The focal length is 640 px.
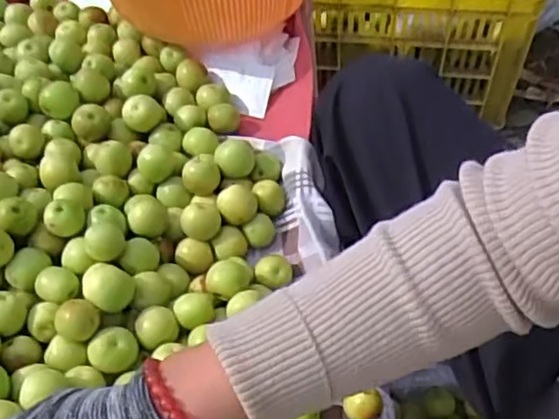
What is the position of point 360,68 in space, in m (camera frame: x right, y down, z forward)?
(0.069, -0.116, 0.536)

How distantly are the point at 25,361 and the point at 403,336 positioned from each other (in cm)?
31.1

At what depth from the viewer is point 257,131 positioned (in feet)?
2.25

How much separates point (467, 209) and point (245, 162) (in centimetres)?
30.2

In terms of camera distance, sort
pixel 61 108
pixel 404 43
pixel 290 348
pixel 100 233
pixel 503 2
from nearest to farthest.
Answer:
pixel 290 348
pixel 100 233
pixel 61 108
pixel 503 2
pixel 404 43

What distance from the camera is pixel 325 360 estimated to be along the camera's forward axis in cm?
31.2

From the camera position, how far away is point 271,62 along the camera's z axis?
71.6cm

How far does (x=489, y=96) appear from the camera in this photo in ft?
3.51

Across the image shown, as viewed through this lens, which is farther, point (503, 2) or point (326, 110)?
point (503, 2)

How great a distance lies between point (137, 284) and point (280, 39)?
0.36 metres

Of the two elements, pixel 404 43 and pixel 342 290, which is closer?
pixel 342 290

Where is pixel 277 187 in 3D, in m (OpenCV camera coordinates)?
(0.000, -0.020, 0.592)

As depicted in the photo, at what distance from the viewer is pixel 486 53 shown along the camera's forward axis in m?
1.01

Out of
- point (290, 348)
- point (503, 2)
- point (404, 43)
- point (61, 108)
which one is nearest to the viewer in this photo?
point (290, 348)

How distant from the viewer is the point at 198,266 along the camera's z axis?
56.4 centimetres

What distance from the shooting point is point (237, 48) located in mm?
713

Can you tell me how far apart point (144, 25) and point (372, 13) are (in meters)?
0.42

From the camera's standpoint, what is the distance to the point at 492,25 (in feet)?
3.18

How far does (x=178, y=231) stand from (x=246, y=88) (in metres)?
0.20

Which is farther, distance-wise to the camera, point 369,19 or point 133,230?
point 369,19

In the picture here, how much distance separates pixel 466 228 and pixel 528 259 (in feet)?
0.11

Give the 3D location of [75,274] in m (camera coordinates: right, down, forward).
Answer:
(-0.164, 0.054, 0.530)

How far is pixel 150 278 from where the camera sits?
52.2 centimetres
